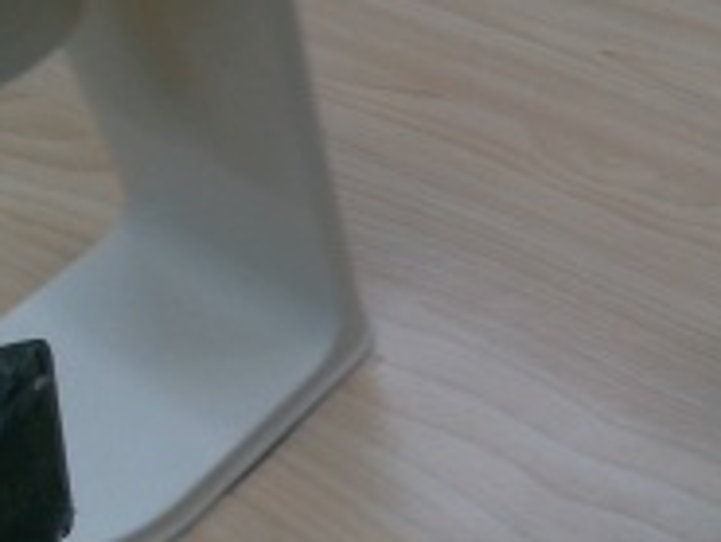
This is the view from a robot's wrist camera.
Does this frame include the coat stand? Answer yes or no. no
Range to the spot at pixel (352,239)? Use m. about 0.301 metres
Tell me how far it is between the stand near (200,196) and the spot at pixel (298,399). Use m. Not visible? Then just say missing. about 0.066 metres
Who's farther from the camera here, the spot at pixel (680,442) or the spot at pixel (56,177)? the spot at pixel (56,177)
